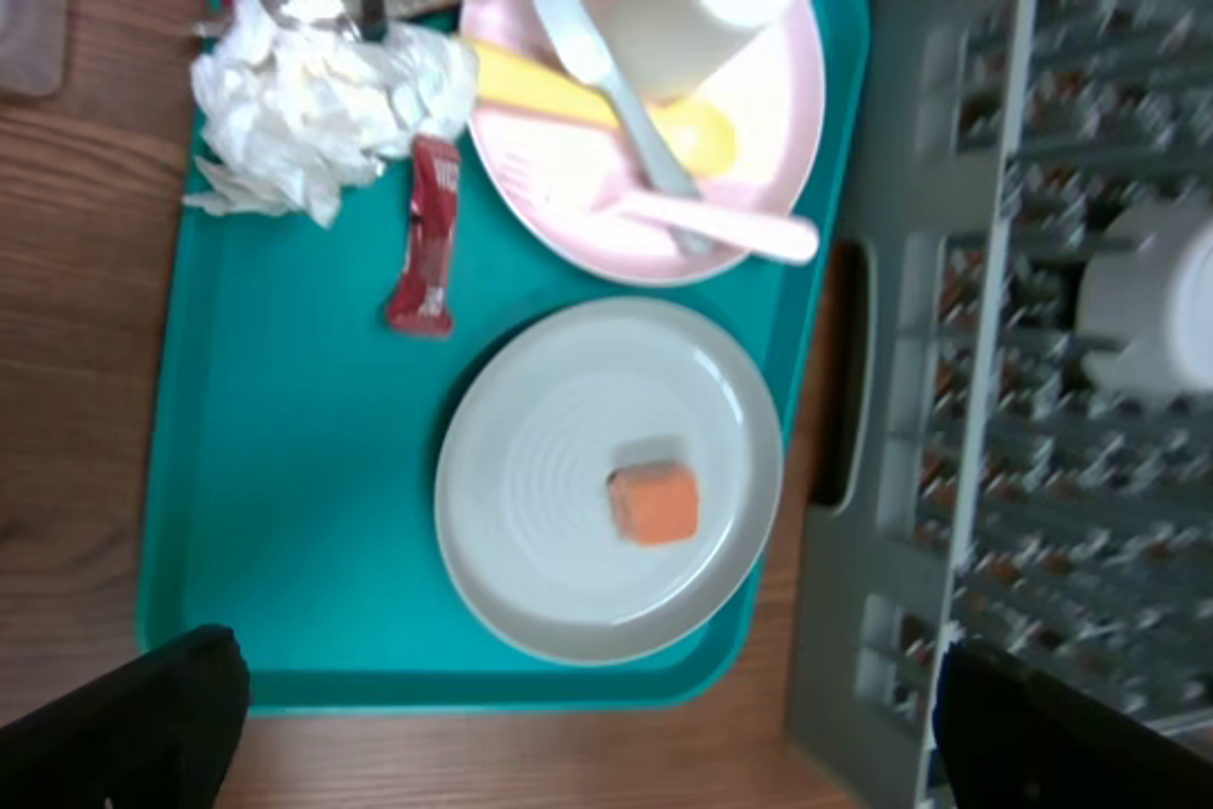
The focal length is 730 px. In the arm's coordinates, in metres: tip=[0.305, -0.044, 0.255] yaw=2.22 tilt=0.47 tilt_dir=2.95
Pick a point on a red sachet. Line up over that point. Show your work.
Red sachet: pixel (418, 313)
Going straight down, the gripper lands at: (387, 399)
Error right in the image ≈ 0.013 m
Error up in the image ≈ 0.040 m
Image right, in the arm's axes = (cos(yaw), sin(yaw)) = (cos(2.22), sin(2.22)) = (-0.605, 0.797)
Image up, in the arm's axes = (-sin(yaw), cos(yaw)) = (-0.797, -0.605)
Move = error right · image right + error up · image up = 0.013 · (-0.605, 0.797) + 0.040 · (-0.797, -0.605) = (-0.040, -0.014) m
New position = tip + move = (0.305, -0.044) + (-0.040, -0.014) = (0.265, -0.058) m
Distance to move = √((-0.040)² + (-0.014)²) = 0.042 m
Lined up to begin with (within 0.02 m)? 0.042 ≥ 0.02, so no
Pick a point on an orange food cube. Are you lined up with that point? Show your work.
Orange food cube: pixel (652, 491)
Going straight down, the gripper lands at: (387, 399)
Error right in the image ≈ 0.124 m
Error up in the image ≈ -0.047 m
Image right, in the arm's axes = (cos(yaw), sin(yaw)) = (cos(2.22), sin(2.22)) = (-0.605, 0.797)
Image up, in the arm's axes = (-sin(yaw), cos(yaw)) = (-0.797, -0.605)
Move = error right · image right + error up · image up = 0.124 · (-0.605, 0.797) + (-0.047) · (-0.797, -0.605) = (-0.038, 0.127) m
New position = tip + move = (0.305, -0.044) + (-0.038, 0.127) = (0.267, 0.083) m
Distance to move = √((-0.038)² + 0.127²) = 0.133 m
Lined up (within 0.02 m)? 0.133 ≥ 0.02, so no
